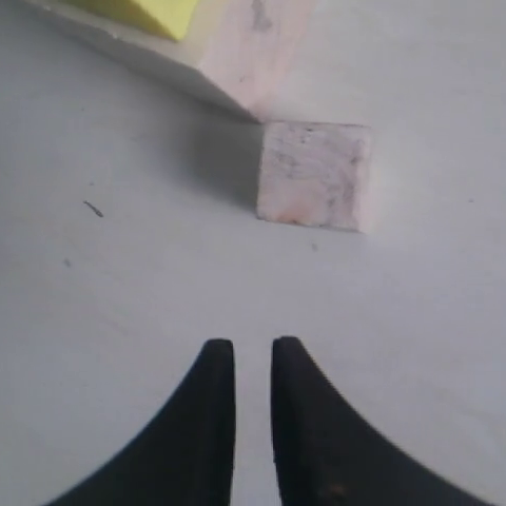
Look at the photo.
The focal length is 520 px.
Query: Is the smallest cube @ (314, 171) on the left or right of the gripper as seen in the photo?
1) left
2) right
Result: 2) right
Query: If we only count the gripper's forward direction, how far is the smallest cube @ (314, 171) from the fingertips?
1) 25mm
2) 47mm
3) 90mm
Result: 3) 90mm
